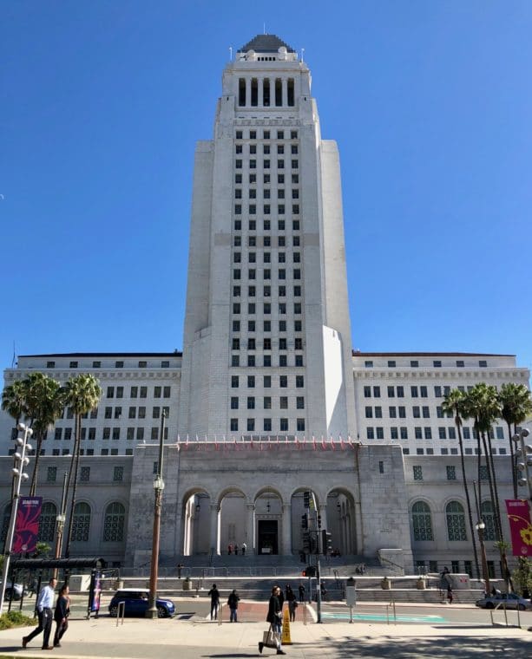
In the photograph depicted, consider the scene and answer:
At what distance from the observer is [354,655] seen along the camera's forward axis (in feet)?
61.0

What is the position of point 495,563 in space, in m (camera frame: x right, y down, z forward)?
(22.87, 23.26, 58.91)

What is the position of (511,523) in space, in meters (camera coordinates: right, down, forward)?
(11.90, 9.39, 28.69)

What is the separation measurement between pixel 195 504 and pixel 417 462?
24598mm

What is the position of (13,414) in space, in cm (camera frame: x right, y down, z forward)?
(-2304, 780, 5403)

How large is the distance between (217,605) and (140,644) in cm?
1160

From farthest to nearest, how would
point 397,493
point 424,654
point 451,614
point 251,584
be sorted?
point 397,493 → point 251,584 → point 451,614 → point 424,654

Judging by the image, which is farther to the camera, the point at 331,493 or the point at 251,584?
the point at 331,493

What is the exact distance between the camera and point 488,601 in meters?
37.3

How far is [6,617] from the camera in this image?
922 inches

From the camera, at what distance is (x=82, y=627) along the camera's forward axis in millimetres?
24672

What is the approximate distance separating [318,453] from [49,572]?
26.0 m

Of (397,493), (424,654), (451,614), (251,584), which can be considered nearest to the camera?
(424,654)

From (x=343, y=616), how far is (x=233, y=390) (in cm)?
4802

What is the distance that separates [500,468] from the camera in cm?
6238

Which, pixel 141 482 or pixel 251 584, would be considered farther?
pixel 141 482

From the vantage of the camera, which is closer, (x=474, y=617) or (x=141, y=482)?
(x=474, y=617)

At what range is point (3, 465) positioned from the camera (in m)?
61.8

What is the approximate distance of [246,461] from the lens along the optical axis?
57.7 meters

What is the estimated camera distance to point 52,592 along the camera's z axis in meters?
19.3

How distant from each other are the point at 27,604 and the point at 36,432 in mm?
26697

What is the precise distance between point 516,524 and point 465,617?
7.41 metres

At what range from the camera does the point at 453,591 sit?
42281 mm
